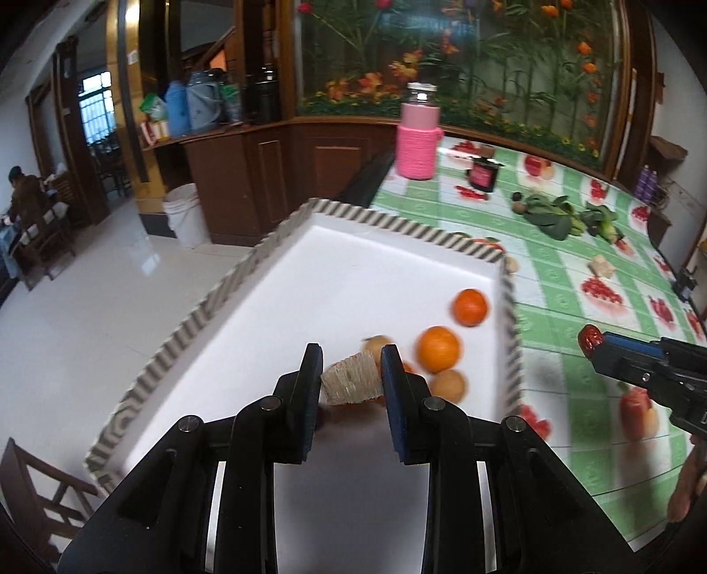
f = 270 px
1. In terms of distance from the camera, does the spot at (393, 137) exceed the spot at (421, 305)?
Yes.
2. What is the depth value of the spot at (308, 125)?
117.4 cm.
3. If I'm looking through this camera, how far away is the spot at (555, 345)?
20.7 cm.
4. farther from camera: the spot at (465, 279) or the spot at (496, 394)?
The spot at (465, 279).
